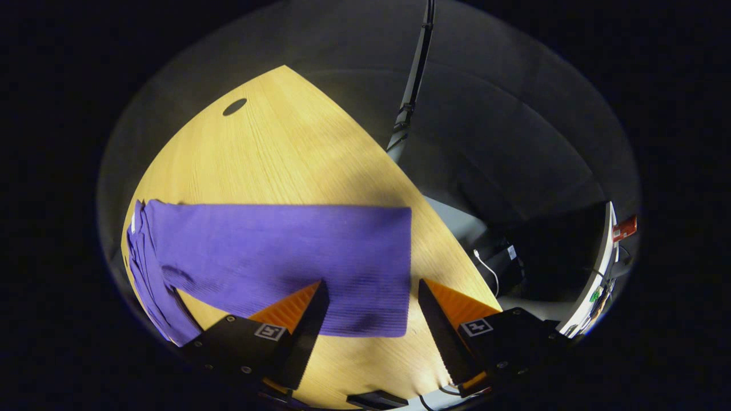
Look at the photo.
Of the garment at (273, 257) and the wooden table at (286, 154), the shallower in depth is the garment.
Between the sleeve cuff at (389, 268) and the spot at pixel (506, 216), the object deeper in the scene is the spot at pixel (506, 216).
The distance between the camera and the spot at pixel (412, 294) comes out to 13.7 cm.
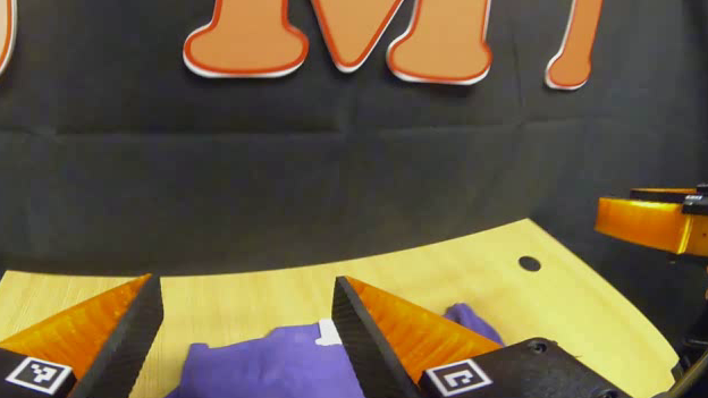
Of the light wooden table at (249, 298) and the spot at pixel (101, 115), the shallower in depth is the spot at pixel (101, 115).
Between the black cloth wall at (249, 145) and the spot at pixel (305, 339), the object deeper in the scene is the spot at pixel (305, 339).
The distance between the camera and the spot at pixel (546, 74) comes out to 48.8 cm.
